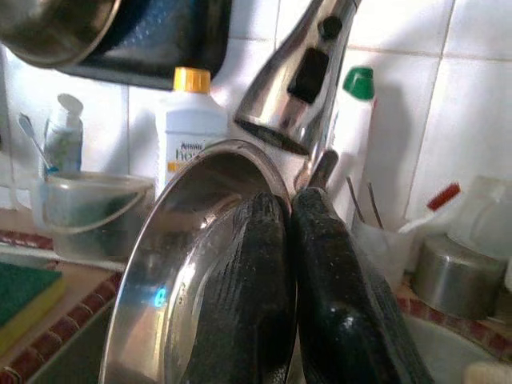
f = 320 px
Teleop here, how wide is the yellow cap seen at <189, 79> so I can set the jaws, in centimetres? 2.3cm.
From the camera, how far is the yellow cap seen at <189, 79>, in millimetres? 342mm.
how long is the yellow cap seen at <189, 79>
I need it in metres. 0.038m.
